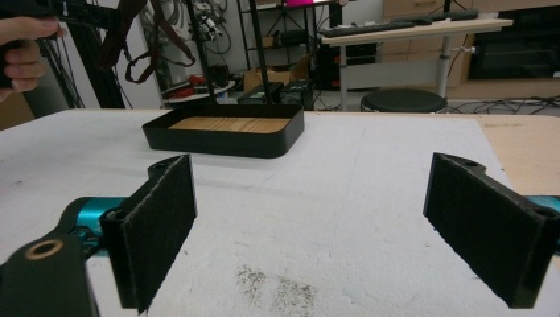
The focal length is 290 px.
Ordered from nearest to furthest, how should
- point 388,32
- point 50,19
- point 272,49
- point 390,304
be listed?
1. point 390,304
2. point 50,19
3. point 388,32
4. point 272,49

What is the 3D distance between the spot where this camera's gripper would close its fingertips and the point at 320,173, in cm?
16.2

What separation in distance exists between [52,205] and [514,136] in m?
0.50

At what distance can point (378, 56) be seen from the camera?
7.587 ft

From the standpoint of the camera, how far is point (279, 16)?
2742 mm

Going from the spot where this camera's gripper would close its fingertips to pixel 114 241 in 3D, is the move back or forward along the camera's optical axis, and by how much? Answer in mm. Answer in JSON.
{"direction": "back", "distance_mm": 51}

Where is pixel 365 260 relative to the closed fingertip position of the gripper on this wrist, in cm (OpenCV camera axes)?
(4.3, 5.6, 6.2)

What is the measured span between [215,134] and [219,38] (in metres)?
2.97

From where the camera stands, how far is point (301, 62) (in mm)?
2606

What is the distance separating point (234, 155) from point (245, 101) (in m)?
1.40

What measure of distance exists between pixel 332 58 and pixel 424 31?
1.46 meters

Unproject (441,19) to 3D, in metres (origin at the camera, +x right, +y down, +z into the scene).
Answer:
(0.828, -0.710, 1.454)

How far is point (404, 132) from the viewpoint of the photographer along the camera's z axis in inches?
13.04

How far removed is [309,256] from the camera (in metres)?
0.18

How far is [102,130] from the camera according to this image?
0.48m

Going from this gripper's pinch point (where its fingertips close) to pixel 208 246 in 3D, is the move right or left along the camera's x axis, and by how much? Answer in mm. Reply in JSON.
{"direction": "left", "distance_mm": 59}

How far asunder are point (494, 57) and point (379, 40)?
4.495 ft

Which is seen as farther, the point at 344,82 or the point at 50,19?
the point at 344,82

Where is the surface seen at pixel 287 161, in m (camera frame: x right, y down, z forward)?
(0.008, 0.004, 0.301)

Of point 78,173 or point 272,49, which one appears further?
point 272,49

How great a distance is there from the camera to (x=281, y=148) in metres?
0.31

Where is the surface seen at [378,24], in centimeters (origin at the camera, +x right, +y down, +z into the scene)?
(49.8, -67.5, 144.1)

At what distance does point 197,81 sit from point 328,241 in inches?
102.67

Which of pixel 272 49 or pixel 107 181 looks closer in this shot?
pixel 107 181

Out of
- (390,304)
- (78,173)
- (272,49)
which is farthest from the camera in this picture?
(272,49)

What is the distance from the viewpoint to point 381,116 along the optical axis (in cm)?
38.4

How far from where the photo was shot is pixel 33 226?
24.9 cm
